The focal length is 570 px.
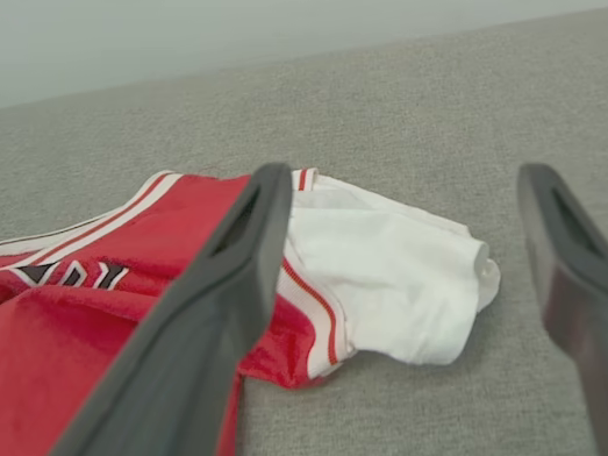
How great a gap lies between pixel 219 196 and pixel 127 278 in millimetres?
76

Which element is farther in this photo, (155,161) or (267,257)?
(155,161)

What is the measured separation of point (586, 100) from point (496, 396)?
203 mm

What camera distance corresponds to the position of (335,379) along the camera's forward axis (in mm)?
248

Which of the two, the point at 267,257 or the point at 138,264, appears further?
the point at 138,264

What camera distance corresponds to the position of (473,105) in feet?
1.148

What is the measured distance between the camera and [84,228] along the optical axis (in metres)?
0.332

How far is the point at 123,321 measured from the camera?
250 millimetres

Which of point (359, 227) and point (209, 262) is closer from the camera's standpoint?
point (209, 262)

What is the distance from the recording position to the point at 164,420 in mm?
68

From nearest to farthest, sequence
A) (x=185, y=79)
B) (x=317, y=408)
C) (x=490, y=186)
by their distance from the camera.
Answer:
1. (x=317, y=408)
2. (x=490, y=186)
3. (x=185, y=79)

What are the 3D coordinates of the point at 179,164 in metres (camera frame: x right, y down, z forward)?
(-0.080, -0.042, 0.383)

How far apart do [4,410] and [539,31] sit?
40.8 centimetres

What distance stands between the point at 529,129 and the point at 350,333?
17.6cm

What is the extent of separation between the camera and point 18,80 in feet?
2.365

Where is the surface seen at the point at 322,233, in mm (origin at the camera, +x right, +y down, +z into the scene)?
(8, 2, 243)

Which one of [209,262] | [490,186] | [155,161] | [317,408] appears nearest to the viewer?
[209,262]

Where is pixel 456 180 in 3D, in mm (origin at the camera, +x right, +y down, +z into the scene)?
(83, -26, 305)

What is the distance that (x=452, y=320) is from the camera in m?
0.217

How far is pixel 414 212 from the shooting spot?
0.944 ft

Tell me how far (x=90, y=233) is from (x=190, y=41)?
0.403 meters

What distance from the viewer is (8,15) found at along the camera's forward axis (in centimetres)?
66.1

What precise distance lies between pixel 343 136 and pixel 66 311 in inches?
7.35
